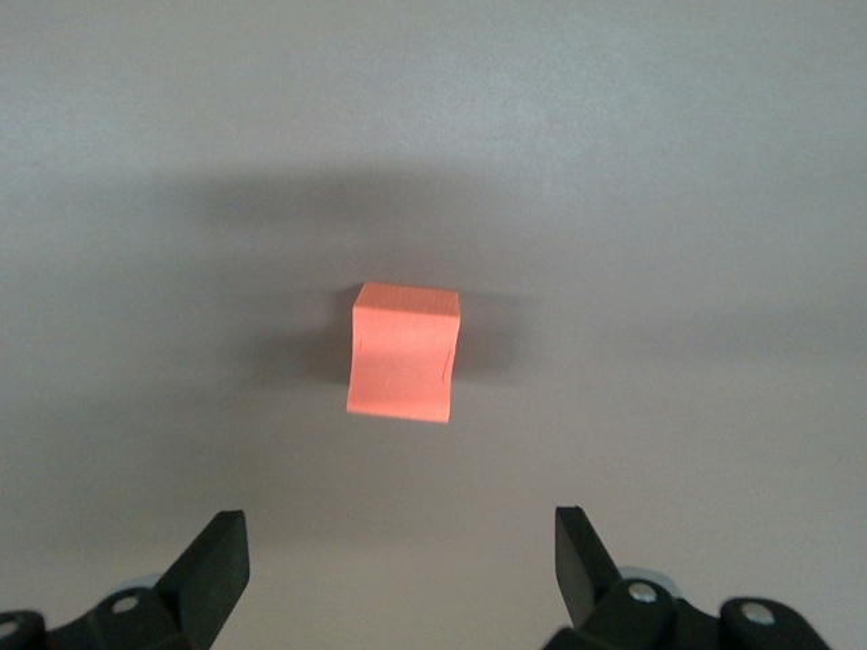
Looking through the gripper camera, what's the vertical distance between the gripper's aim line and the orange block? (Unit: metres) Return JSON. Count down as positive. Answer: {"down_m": -0.045}
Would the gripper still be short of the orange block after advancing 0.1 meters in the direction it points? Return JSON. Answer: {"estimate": true}
